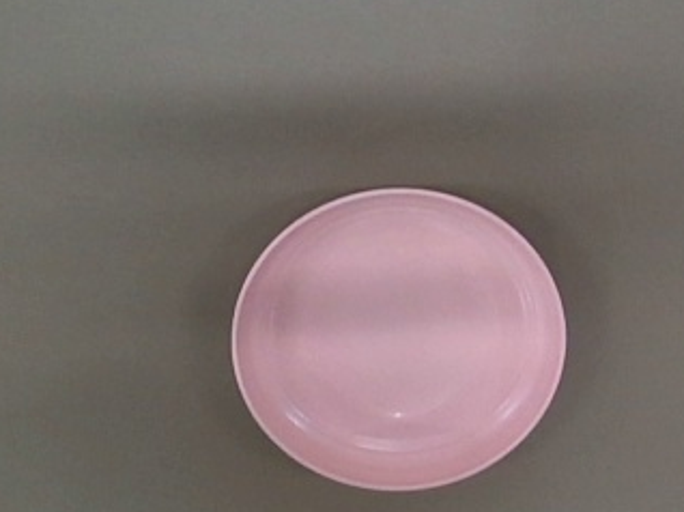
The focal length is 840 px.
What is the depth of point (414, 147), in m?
0.475
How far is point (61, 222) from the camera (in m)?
0.480
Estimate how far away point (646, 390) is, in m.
0.543
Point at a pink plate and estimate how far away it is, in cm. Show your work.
Pixel: (396, 338)
Endpoints: (233, 340), (566, 340)
Apparent span = 566 − 233 = 333 px
Actual span ≈ 19.8 cm
Depth = focal length × actual span ÷ apparent span = 840 × 19.8 ÷ 333 = 49.9 cm
